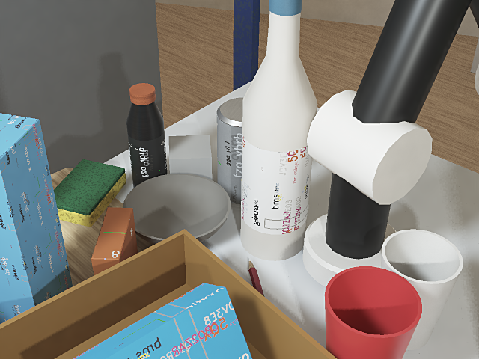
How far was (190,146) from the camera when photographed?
2.745 ft

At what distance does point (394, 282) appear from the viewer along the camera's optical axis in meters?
0.573

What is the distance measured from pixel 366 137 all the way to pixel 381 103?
0.034 meters

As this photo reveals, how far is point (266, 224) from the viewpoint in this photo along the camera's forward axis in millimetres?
714

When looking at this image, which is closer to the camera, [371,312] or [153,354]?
[153,354]

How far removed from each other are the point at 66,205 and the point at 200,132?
25.7 cm

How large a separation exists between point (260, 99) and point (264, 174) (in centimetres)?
8.3

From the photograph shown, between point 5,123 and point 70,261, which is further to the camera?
point 70,261

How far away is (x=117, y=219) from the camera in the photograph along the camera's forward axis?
0.693 metres

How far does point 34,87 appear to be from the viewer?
1.053m

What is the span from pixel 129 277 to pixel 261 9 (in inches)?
118.16

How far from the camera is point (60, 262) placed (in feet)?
2.178

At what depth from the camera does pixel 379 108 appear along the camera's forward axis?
607 millimetres

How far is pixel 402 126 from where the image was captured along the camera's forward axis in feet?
1.979

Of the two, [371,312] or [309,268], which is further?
[309,268]

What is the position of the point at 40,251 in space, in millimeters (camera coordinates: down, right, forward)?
(68, -188, 618)

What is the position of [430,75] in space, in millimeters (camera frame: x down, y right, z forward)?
(-95, 175, 597)
